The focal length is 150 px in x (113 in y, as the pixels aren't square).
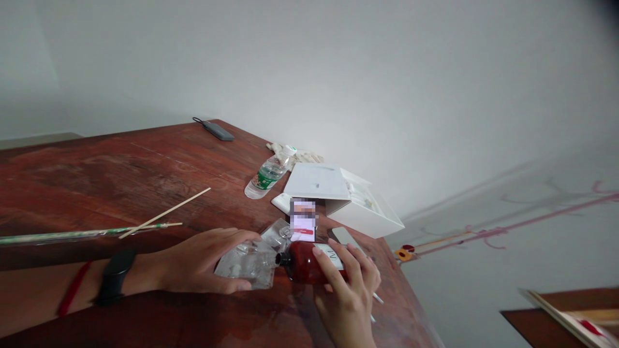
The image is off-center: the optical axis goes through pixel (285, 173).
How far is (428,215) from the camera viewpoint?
1270 millimetres

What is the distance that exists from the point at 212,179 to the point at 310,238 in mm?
335

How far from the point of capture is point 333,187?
0.512 meters

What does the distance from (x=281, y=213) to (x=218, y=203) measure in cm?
17.4

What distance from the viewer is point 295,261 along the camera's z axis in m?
0.224

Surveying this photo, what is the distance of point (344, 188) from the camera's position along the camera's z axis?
0.506m

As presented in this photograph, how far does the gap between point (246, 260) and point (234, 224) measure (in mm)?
114

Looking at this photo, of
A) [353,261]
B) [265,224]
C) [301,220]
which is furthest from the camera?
[301,220]

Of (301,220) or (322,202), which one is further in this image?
(322,202)

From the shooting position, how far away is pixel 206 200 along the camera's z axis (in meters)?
0.358

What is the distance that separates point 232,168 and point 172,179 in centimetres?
18.5

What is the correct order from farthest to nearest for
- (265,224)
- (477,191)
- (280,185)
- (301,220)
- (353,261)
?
(477,191) → (280,185) → (301,220) → (265,224) → (353,261)

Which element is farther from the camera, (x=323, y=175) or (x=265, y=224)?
(x=323, y=175)

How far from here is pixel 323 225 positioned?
18.52 inches

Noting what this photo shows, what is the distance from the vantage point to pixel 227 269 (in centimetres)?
22.8

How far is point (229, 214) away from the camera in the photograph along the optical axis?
1.172ft

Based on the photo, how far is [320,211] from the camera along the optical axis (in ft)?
1.729

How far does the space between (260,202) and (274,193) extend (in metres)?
0.077

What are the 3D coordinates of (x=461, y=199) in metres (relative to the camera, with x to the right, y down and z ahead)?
(1.347, 0.269, 1.158)

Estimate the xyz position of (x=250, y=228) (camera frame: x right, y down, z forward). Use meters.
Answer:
(-0.082, 0.169, 0.349)

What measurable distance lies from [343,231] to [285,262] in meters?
0.294

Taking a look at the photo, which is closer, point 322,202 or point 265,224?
point 265,224

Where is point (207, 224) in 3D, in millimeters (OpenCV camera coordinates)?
(-163, 141, 312)
